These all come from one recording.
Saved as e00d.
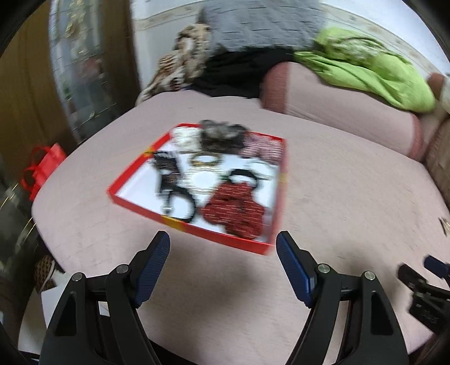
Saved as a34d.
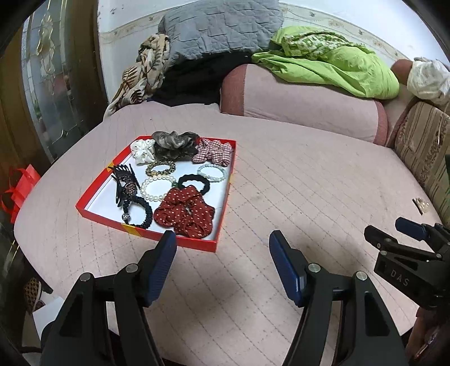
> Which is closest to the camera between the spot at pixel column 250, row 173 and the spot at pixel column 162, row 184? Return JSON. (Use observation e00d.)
{"answer": "spot at pixel column 162, row 184"}
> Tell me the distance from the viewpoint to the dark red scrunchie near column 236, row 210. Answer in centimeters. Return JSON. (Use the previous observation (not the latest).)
{"answer_cm": 21.7}
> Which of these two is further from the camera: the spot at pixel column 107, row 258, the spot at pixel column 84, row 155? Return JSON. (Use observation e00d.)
{"answer": "spot at pixel column 84, row 155"}
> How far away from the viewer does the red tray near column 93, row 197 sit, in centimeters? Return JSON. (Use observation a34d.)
{"answer_cm": 27.2}
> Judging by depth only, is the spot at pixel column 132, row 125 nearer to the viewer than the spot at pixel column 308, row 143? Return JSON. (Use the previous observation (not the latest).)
{"answer": false}
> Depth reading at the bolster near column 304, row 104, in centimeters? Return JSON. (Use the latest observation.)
{"answer_cm": 56.2}
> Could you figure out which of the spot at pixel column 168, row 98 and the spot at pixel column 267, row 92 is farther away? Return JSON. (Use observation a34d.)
{"answer": "spot at pixel column 168, row 98"}
